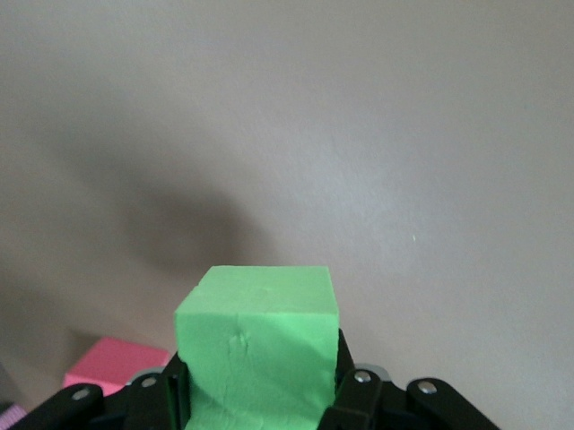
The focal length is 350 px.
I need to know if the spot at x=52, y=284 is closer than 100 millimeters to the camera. no
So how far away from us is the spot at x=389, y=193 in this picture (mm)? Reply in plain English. From where the picture was taken, the spot at x=389, y=193 is about 298 millimeters away.
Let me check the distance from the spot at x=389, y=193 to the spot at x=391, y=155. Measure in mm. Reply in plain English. The straight-line distance between the spot at x=389, y=193 and the spot at x=391, y=155 is 32 millimeters.
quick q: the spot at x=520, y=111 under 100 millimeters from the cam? no
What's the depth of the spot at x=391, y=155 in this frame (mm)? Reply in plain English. The distance from the camera to the spot at x=391, y=155 is 294 millimeters.
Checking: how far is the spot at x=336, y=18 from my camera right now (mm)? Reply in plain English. Looking through the camera, the spot at x=336, y=18 is about 278 millimeters away.
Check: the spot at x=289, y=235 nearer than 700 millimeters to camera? yes
